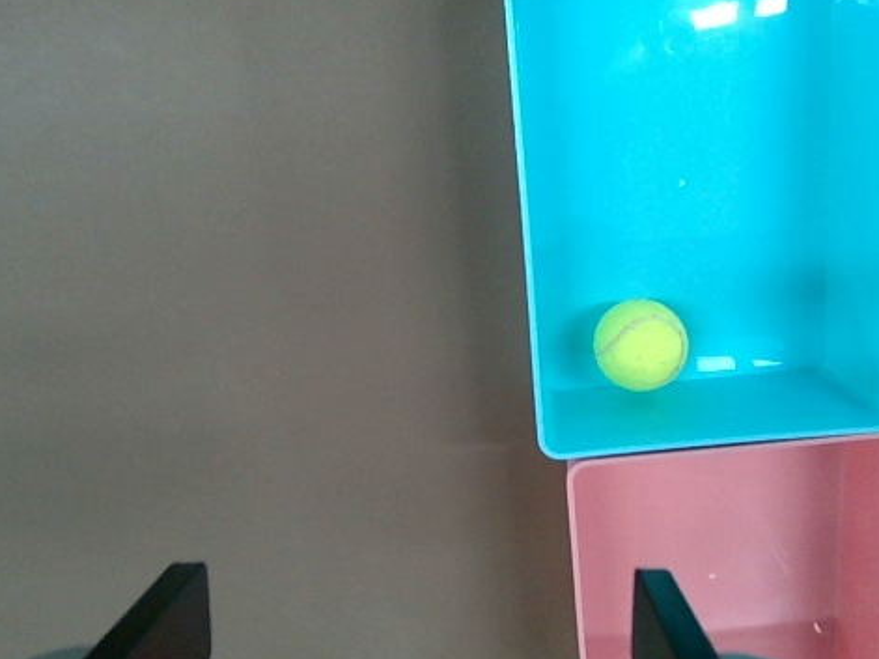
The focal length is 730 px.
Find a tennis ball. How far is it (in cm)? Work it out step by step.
Pixel: (642, 346)
Opposite edges: (592, 345), (687, 345)
Size in the image = 687 - 592 = 95 px
Actual size ≈ 6.4 cm
Depth = focal length * actual size / size in the image = 730 * 6.4 / 95 = 49.2 cm
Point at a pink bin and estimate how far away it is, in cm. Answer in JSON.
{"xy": [753, 544], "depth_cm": 58.8}
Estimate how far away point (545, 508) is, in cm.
58.4
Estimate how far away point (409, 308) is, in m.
0.545
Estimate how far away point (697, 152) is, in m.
0.515
